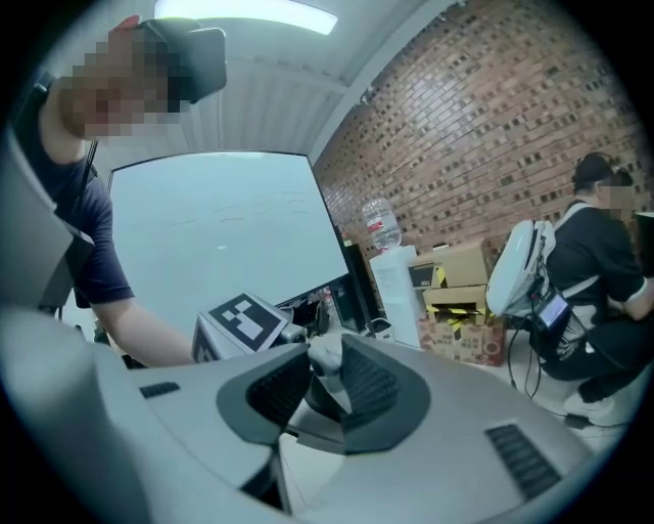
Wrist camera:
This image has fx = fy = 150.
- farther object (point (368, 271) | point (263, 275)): point (368, 271)
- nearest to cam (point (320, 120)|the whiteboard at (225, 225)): the whiteboard at (225, 225)
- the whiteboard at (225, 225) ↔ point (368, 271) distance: 1.7 meters
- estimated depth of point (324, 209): 1.0 meters
